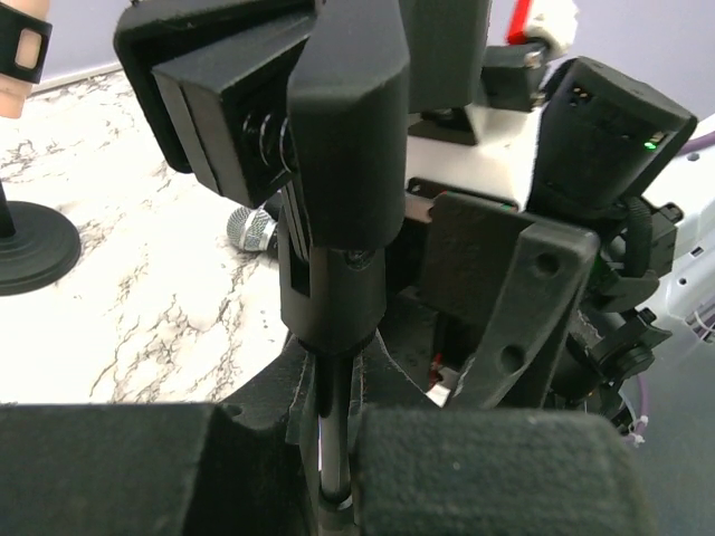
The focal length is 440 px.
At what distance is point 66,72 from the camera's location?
2.111 ft

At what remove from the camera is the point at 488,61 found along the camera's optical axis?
143 millimetres

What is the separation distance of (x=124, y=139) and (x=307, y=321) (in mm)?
594

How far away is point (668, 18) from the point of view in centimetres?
54.8

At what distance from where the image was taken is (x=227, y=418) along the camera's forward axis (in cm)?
4.0

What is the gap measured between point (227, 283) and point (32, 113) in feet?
1.19

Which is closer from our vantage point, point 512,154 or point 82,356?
point 512,154

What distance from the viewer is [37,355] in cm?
34.6

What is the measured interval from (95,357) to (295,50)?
0.38 meters

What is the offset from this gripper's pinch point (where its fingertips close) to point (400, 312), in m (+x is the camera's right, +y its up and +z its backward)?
(0.025, 0.001, -0.052)

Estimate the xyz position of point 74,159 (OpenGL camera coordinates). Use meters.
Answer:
(-0.343, 0.136, -0.517)

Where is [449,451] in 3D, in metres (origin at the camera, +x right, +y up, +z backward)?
(0.006, -0.013, -0.032)

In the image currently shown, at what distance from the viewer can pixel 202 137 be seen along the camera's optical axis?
0.07 m

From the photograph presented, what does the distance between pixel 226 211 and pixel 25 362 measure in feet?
0.87

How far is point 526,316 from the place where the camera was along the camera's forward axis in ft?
0.47

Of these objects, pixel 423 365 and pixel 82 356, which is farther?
pixel 82 356

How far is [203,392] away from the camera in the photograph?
1.211 feet

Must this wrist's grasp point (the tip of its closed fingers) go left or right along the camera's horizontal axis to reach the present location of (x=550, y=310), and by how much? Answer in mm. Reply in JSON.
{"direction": "right", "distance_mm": 68}

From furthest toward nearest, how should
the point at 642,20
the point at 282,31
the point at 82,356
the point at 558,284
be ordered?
the point at 642,20
the point at 82,356
the point at 558,284
the point at 282,31

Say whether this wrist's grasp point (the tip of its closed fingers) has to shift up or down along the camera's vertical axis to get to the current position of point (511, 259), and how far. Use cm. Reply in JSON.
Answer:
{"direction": "up", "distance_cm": 2.4}

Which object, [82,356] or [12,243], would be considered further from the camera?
[12,243]

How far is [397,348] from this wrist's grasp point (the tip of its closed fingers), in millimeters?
67

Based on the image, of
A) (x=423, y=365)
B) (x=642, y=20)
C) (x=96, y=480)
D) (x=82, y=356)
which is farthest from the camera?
(x=642, y=20)

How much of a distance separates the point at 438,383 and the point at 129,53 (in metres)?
0.18

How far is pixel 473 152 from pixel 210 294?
1.124 feet

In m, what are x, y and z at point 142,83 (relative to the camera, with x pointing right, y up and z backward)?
(-0.034, 0.029, -0.067)

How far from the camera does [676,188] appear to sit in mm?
265
